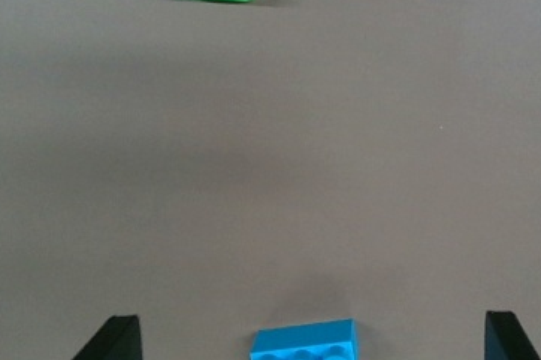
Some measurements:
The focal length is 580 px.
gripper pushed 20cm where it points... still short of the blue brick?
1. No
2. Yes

2.

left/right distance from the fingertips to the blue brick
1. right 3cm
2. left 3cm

2.

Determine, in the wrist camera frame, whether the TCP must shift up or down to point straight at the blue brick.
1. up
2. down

2.

